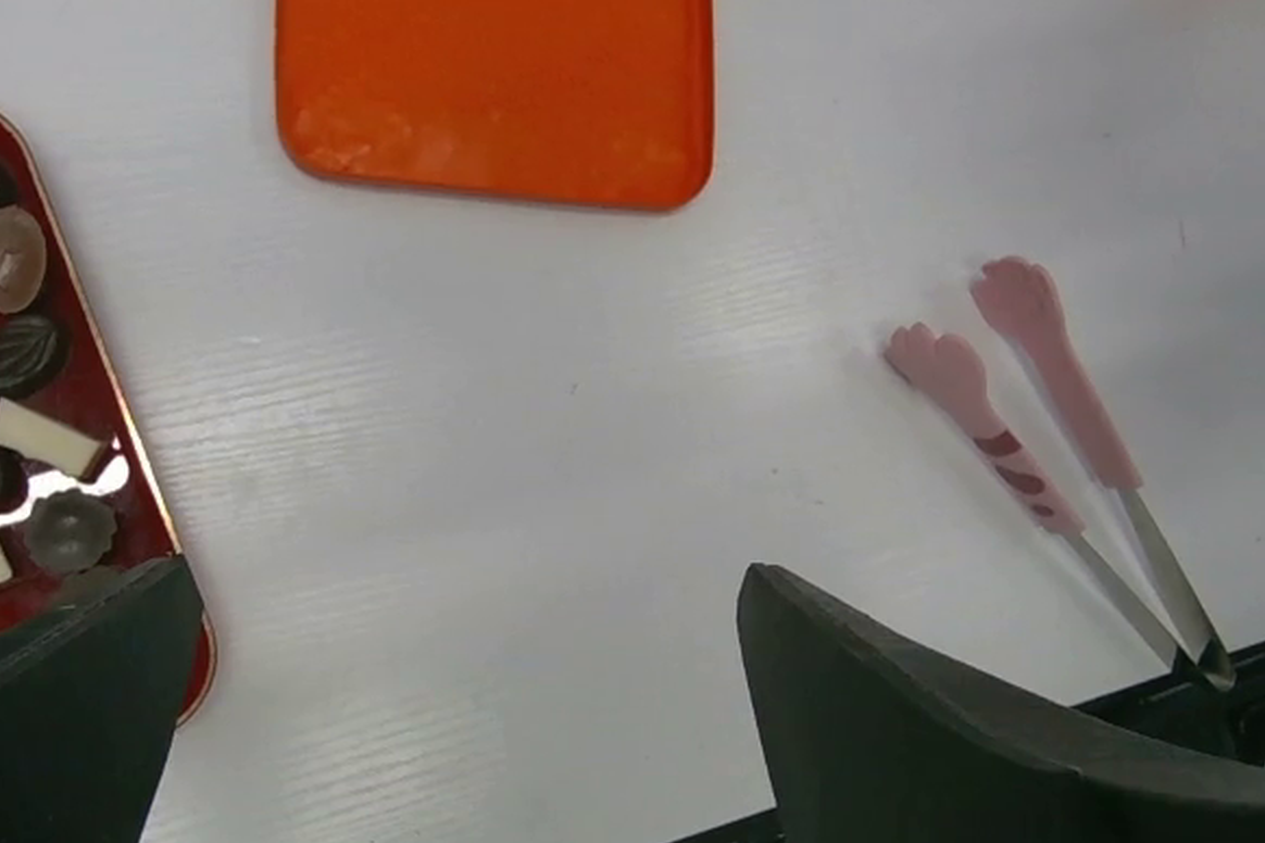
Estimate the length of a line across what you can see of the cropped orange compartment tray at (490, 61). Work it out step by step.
Physical size: about 19.0 cm
Edges: (277, 76), (711, 76)
Size in the image = 711 - 277 = 434 px
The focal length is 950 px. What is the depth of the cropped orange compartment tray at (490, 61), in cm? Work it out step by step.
Distance from the camera = focal length * physical size / size in the image = 950 * 19.0 / 434 = 41.6 cm
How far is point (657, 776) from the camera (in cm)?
39.2
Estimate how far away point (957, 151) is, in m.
0.455
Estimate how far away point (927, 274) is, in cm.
44.4
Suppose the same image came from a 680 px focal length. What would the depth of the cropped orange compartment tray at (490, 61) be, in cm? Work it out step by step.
Distance from the camera = focal length * physical size / size in the image = 680 * 19.0 / 434 = 29.8 cm
